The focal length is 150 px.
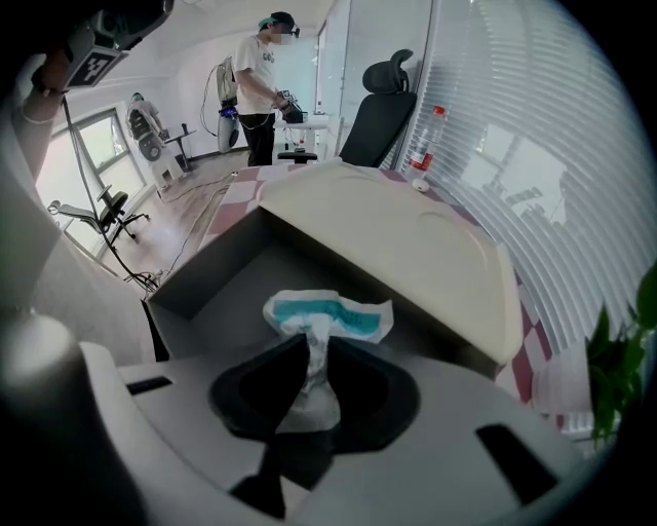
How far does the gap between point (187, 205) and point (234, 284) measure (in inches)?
89.82

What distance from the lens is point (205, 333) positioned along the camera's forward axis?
0.381 feet

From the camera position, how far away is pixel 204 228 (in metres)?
1.329

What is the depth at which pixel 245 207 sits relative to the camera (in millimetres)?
245

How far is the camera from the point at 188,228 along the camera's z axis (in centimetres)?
131.1

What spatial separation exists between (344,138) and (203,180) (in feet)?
7.791

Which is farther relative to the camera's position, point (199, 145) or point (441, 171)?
point (199, 145)

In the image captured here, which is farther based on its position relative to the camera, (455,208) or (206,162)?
(206,162)

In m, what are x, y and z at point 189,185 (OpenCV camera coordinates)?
(-2.124, -1.219, 1.847)

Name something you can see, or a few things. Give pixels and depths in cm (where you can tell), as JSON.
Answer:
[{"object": "open box", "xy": [206, 279], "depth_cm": 12.6}, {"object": "person", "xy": [269, 82]}]

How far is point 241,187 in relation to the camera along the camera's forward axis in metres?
0.287

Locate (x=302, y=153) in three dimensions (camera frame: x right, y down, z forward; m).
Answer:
(-0.133, -0.685, 0.854)

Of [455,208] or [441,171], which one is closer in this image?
[455,208]

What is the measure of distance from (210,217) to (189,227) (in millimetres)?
259

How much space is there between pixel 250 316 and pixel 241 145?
410.9 centimetres

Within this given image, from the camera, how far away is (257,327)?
127 mm

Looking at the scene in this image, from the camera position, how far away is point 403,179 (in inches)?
15.47

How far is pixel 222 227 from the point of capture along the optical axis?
0.210 m
